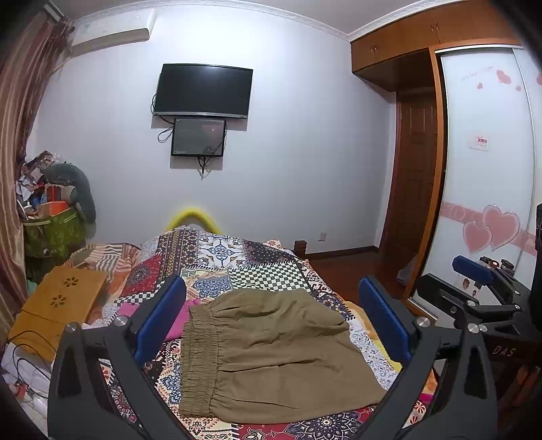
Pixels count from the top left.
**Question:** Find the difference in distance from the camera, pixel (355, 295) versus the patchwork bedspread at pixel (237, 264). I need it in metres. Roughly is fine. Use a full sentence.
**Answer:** The depth offset of pixel (355, 295) relative to the patchwork bedspread at pixel (237, 264) is 0.7 m.

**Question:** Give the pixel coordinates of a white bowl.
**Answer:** I'd need a view that shows the white bowl, and this one doesn't.

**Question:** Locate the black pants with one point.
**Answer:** This photo doesn't show any black pants.

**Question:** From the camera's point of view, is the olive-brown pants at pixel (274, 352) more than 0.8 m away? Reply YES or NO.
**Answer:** NO.

